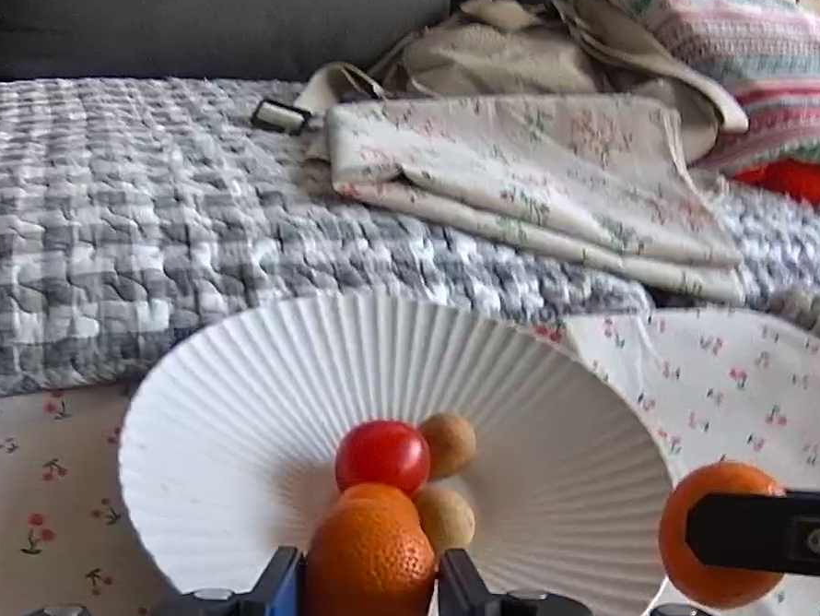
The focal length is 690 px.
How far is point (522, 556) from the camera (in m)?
0.255
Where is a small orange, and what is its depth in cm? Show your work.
Location: (369, 566)
Edge pixels: (305, 569), (432, 587)
Apparent size = √((432 - 305)² + (587 - 569)²) = 128 px
Physical size ≈ 2.7 cm
Distance = focal length × physical size / apparent size = 690 × 2.7 / 128 = 14.6 cm
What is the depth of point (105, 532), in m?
0.251
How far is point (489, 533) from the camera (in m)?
0.272
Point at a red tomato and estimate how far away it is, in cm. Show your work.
Location: (383, 450)
Edge pixels: (336, 455), (429, 458)
Apparent size = √((429 - 336)² + (458 - 455)²) = 93 px
Physical size ≈ 3.6 cm
Distance = focal length × physical size / apparent size = 690 × 3.6 / 93 = 26.7 cm
